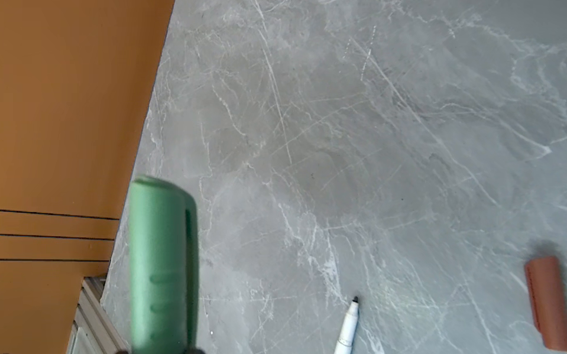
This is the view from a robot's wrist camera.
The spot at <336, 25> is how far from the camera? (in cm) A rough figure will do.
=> 36 centimetres
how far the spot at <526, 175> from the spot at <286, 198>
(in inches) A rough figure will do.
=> 6 inches
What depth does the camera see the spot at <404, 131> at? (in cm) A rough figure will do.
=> 32 centimetres
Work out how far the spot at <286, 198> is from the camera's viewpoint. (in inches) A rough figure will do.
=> 15 inches
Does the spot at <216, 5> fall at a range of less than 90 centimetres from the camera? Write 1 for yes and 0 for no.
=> 1
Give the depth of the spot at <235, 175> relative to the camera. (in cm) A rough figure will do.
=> 42 centimetres
